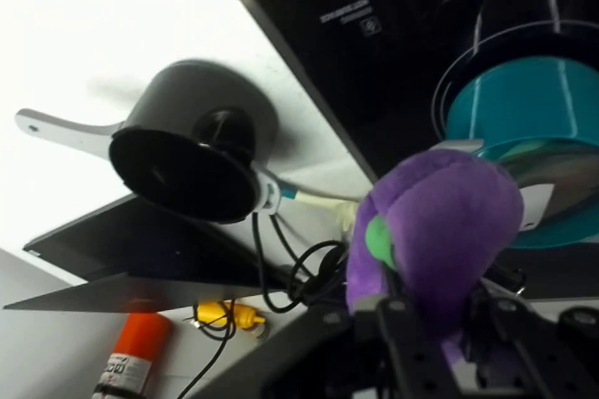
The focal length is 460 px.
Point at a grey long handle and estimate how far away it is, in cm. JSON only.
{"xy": [85, 137], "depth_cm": 33.8}
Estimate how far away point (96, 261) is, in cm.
71.6
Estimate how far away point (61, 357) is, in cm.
87.3
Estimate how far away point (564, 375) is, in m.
0.09
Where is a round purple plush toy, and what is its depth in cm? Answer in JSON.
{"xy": [445, 200], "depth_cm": 13.5}
